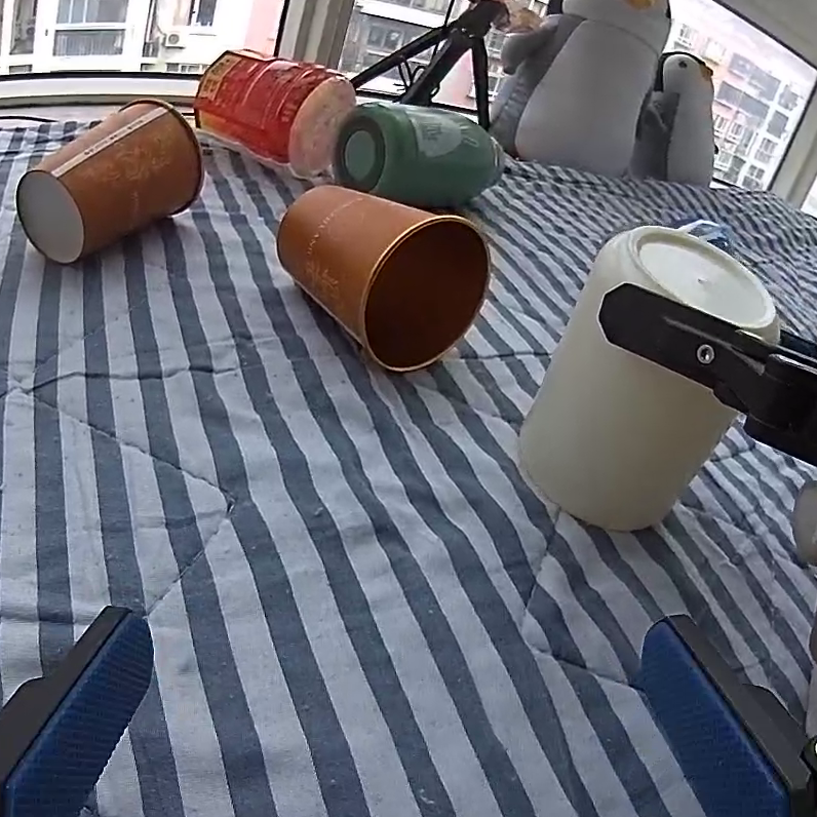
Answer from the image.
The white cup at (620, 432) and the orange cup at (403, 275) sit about 13.8 cm from each other.
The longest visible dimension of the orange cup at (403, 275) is 10.1 cm.
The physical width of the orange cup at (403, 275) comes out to 6.0 cm.
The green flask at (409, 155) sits 39.2 cm from the camera.
